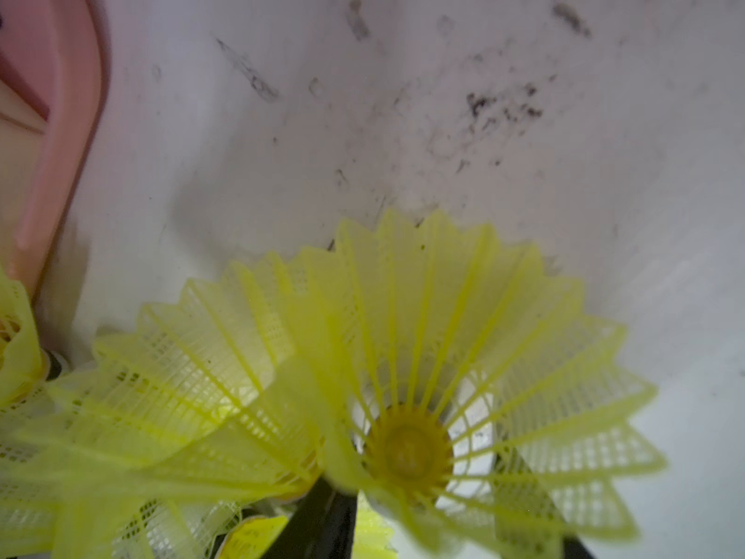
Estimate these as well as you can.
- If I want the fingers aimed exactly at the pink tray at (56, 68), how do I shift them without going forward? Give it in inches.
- 4.2 inches left, 3.9 inches up
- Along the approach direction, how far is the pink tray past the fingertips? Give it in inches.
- 1.7 inches
